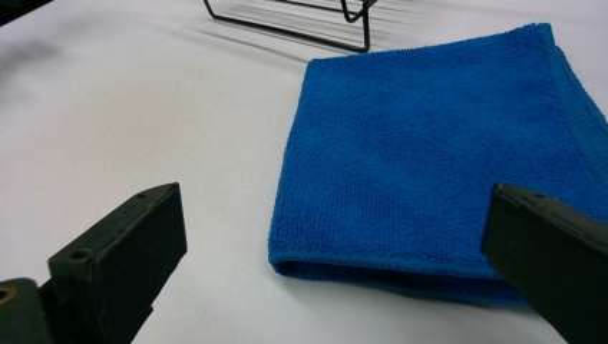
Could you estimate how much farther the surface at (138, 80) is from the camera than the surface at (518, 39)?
~105 mm
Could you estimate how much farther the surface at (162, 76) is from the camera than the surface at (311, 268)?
~145 mm
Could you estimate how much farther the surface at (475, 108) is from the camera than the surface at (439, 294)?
~45 mm
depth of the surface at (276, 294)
~142 mm
